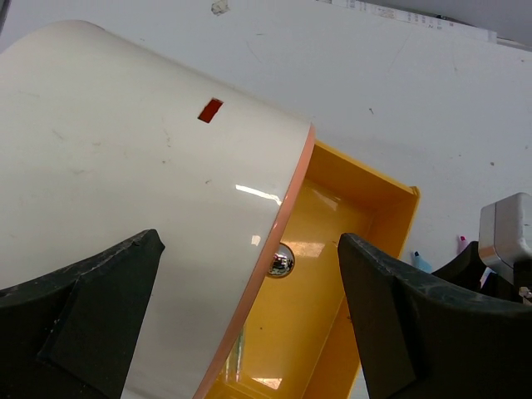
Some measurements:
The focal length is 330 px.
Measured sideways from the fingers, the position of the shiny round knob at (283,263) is 20 millimeters to the right.
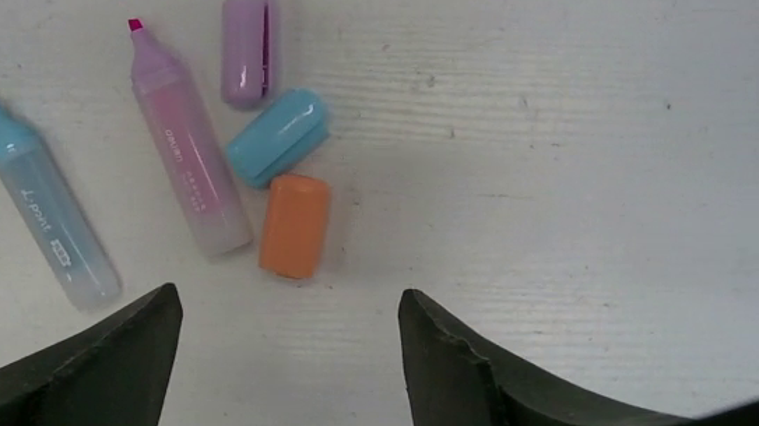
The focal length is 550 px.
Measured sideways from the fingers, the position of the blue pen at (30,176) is 116 millimeters to the left.
